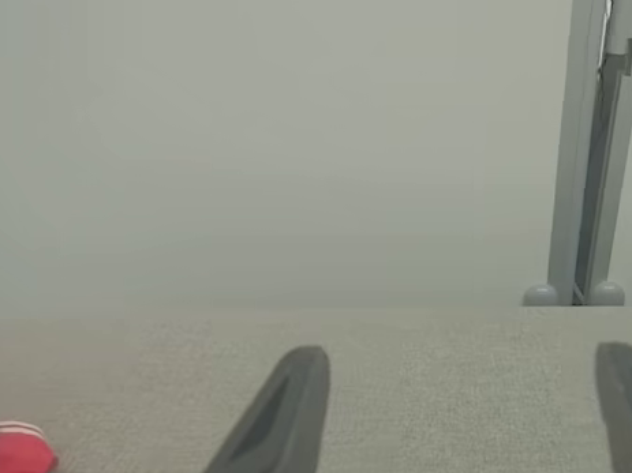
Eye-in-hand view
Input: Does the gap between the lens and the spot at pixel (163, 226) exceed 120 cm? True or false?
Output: False.
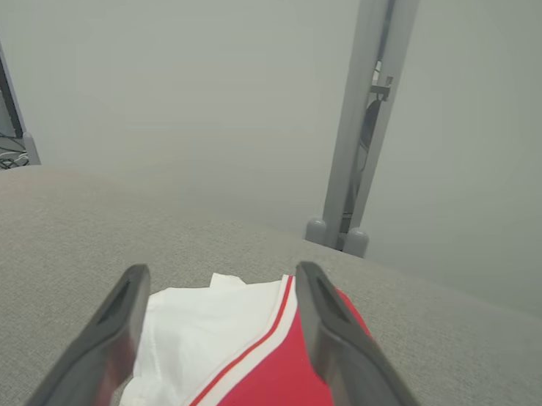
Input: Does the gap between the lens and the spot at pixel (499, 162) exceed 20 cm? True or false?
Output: True.
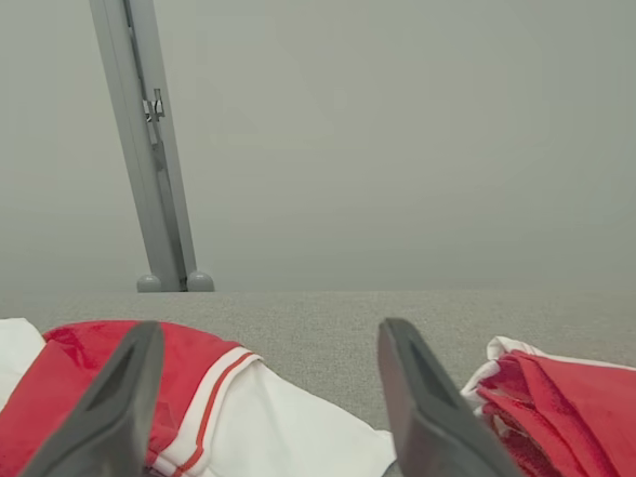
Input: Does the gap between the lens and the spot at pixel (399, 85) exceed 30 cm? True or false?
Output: True.
